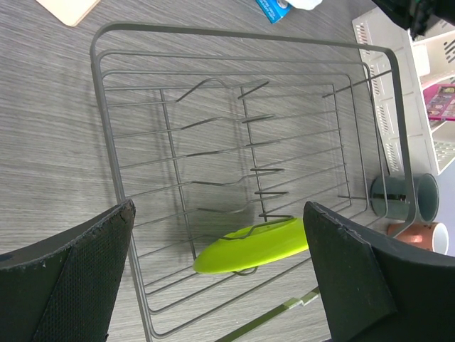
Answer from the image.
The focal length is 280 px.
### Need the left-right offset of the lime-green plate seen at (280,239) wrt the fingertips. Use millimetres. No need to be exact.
right 48

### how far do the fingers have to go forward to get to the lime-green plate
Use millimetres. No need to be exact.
26

